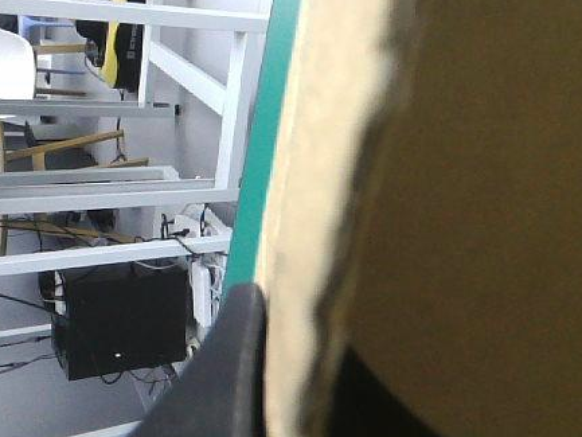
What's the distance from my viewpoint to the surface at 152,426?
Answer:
That's 7.6 cm.
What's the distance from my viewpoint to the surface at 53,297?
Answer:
That's 258.9 cm.
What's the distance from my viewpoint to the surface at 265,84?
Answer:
That's 51.7 cm.
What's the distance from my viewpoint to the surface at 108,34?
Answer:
That's 367.2 cm.
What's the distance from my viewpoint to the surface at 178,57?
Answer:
That's 299.3 cm.
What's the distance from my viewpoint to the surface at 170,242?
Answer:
That's 249.2 cm.
